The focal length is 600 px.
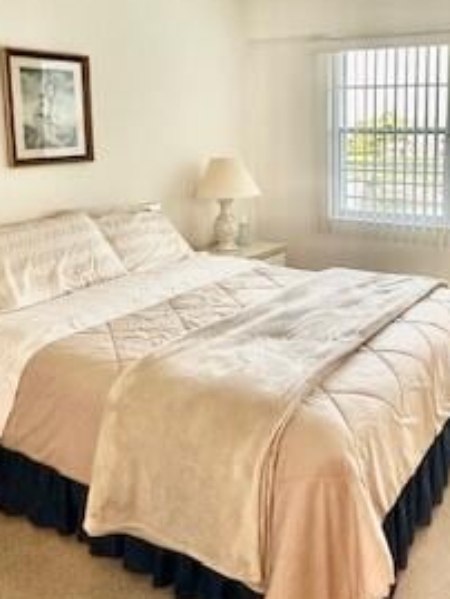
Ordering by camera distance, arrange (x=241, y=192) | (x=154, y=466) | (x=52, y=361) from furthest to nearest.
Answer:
(x=241, y=192) > (x=52, y=361) > (x=154, y=466)

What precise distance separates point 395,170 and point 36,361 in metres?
2.72

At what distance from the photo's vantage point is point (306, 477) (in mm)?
1707

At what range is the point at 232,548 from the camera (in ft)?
6.01

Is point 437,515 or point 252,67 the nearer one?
point 437,515

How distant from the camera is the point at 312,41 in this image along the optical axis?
414 centimetres

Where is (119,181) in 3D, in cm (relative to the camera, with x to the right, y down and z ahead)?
(-63, -77, 384)

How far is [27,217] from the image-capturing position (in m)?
3.42

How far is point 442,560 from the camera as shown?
7.06 ft

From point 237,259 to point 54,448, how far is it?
1596 mm

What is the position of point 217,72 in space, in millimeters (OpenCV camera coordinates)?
(-49, -1712, 4325)

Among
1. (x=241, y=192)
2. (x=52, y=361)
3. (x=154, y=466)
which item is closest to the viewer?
(x=154, y=466)

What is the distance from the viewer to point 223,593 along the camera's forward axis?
2020mm

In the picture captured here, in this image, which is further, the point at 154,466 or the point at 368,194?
the point at 368,194

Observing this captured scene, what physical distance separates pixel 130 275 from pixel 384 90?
215cm

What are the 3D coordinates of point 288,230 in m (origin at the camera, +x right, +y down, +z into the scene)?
(0.53, -0.58, 4.77)

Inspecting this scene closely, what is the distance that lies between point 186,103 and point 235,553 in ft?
10.2

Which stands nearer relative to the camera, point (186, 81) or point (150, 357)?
point (150, 357)

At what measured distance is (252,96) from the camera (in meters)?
4.61

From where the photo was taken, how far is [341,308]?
2595mm

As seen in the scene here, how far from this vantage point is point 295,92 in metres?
4.38

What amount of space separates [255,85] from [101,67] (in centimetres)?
144

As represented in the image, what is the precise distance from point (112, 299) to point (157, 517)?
1.15 metres
